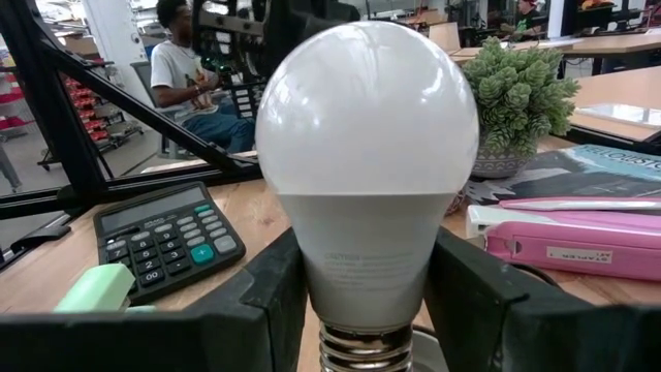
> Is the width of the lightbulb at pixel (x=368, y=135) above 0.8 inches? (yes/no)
Yes.
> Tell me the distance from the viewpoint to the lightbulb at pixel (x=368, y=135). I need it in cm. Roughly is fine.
Approximately 7 centimetres.
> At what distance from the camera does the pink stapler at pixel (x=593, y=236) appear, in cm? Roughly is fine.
Approximately 22 centimetres.
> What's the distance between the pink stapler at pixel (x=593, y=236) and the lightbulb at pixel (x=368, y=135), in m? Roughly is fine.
Approximately 0.23 metres.
